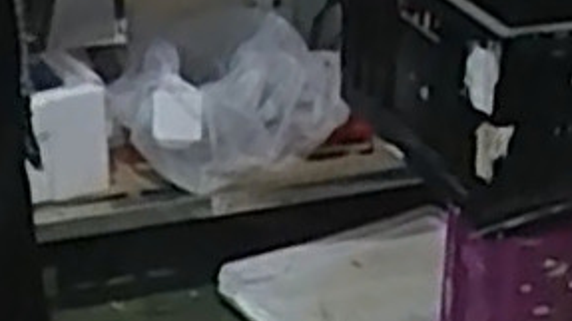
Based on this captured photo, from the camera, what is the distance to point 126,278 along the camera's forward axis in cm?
220.7

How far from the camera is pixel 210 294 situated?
2218 millimetres

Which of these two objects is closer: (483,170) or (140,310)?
(483,170)

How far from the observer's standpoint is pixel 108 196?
2.053m

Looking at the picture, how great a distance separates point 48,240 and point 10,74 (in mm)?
490

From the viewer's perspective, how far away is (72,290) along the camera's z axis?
86.16 inches

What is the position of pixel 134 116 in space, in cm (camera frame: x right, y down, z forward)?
(-25.5, -7.4, 210.0)

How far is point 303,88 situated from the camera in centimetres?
213.6

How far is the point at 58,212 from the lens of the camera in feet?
6.636

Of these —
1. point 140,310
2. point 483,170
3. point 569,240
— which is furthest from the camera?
point 140,310

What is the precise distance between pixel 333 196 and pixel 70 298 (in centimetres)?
49.8

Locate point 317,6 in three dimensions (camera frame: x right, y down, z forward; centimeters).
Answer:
(6.3, -30.1, 242.2)

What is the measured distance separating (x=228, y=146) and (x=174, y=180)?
0.112 m

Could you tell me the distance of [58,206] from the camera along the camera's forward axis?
6.631 ft

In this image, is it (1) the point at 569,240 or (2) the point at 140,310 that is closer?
(1) the point at 569,240

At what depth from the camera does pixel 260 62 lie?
2144mm

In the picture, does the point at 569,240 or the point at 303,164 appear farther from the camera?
the point at 303,164

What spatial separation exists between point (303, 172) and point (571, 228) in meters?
0.662

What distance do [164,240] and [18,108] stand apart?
1.984 feet

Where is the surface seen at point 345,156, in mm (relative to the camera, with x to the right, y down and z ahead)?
(105, -7, 2151)

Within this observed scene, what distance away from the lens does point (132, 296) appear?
2.217 meters

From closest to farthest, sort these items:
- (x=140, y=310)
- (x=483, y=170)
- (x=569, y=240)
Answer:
1. (x=483, y=170)
2. (x=569, y=240)
3. (x=140, y=310)

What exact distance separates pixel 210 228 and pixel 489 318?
2.589ft
